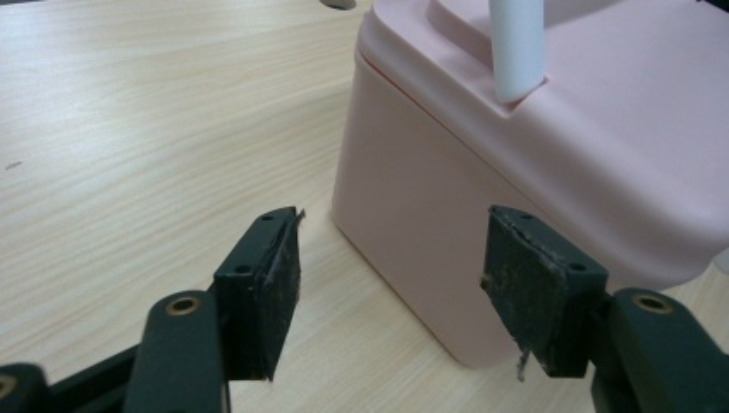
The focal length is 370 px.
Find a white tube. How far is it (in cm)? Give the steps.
Location: (509, 38)
Edges: (492, 51), (544, 51)
Apparent span = 544 − 492 = 52 px
Real span ≈ 1.6 cm
Distance from the camera = focal length × real span / apparent span = 370 × 1.6 / 52 = 11.4 cm
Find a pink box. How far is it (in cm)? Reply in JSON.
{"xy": [600, 155], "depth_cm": 11.4}
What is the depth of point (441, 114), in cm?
14.4
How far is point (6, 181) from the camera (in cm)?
22.9
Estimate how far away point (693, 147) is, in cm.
12.2
